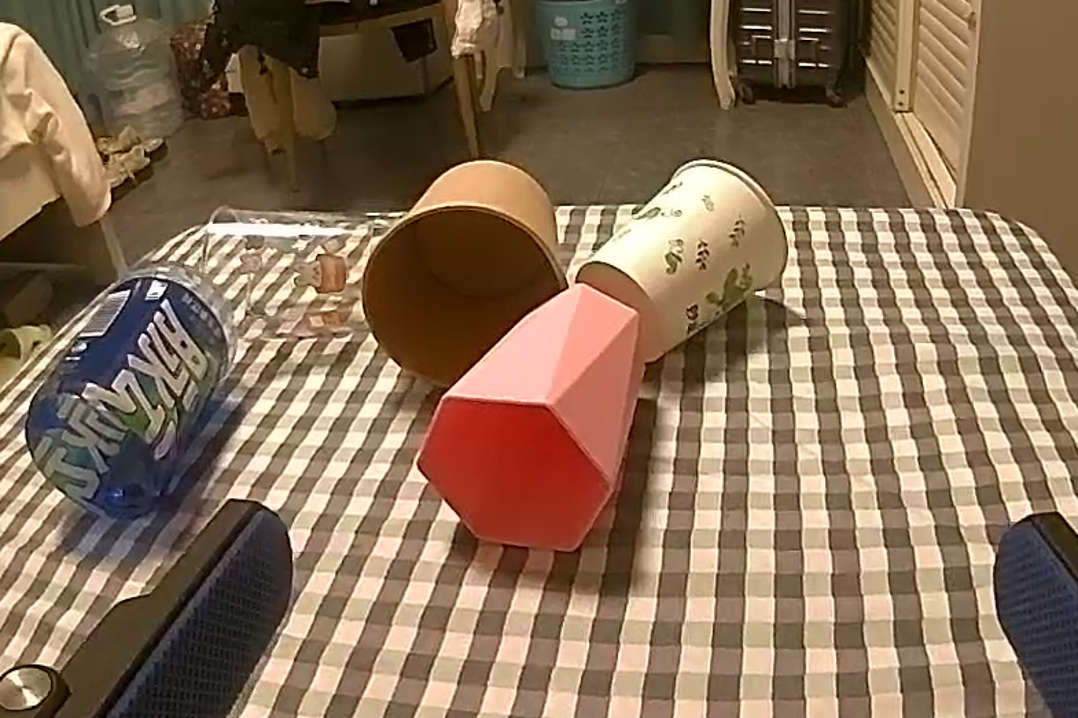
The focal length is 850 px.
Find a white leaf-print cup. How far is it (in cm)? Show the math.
Location: (690, 253)
Opposite edges: (641, 206), (732, 309)
Span in the image = sqrt((732 - 641)^2 + (309 - 206)^2) = 137 px
Real span: about 6.1 cm
Distance from the camera = focal length * real span / span in the image = 850 * 6.1 / 137 = 37.8 cm
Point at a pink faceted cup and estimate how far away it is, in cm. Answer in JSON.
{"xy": [539, 431], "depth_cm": 25.9}
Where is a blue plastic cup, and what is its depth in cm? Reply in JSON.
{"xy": [133, 397], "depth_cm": 27.8}
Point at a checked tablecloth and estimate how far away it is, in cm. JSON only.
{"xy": [717, 651], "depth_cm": 23.8}
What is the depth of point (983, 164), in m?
1.166
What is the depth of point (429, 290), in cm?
37.6
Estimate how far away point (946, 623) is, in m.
0.237
